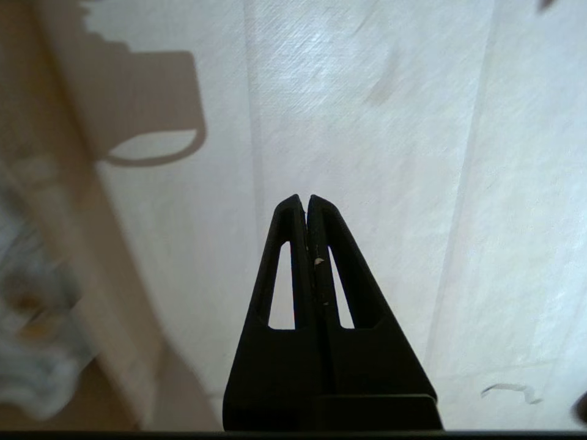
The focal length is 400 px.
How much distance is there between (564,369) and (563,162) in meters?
0.34

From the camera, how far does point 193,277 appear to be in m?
0.38

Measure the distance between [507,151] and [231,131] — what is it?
0.26m

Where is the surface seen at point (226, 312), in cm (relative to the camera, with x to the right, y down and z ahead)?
(-7.0, 9.6, 40.4)

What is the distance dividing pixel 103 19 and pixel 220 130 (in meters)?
0.11

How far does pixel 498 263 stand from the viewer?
444 mm

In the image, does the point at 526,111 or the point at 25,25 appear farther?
the point at 526,111

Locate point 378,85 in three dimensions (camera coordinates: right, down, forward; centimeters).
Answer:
(6.8, -10.9, 32.2)

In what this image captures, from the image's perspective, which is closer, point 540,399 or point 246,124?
point 246,124

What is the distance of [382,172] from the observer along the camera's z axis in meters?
0.36

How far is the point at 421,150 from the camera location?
0.36 metres

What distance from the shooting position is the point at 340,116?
0.33m

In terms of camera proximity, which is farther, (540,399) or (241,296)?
(540,399)

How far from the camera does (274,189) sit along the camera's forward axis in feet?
1.15

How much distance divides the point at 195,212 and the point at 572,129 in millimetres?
356

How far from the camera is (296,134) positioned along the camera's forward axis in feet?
1.08

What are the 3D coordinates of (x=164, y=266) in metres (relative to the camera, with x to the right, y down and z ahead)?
(-0.122, 0.043, 0.365)

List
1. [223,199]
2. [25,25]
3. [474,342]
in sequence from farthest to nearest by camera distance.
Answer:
[474,342] > [223,199] > [25,25]

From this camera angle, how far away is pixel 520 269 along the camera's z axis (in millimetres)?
455

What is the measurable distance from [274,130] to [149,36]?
0.375 feet

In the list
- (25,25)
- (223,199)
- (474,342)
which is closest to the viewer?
(25,25)

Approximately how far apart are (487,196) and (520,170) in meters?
0.04

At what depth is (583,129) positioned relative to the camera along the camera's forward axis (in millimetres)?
381
